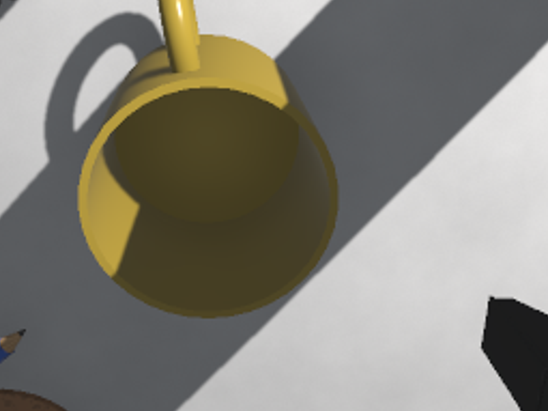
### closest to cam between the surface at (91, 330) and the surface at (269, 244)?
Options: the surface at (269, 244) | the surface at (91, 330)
the surface at (269, 244)

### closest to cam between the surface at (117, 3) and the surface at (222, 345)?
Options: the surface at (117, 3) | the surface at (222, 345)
the surface at (117, 3)

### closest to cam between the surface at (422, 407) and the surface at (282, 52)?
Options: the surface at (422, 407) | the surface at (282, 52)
the surface at (282, 52)

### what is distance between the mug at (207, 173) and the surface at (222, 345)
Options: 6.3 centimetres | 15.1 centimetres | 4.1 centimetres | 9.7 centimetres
9.7 centimetres

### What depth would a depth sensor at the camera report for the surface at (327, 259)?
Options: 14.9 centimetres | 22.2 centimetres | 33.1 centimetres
33.1 centimetres

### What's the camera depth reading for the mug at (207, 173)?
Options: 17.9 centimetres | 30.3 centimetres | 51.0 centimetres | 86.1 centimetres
30.3 centimetres

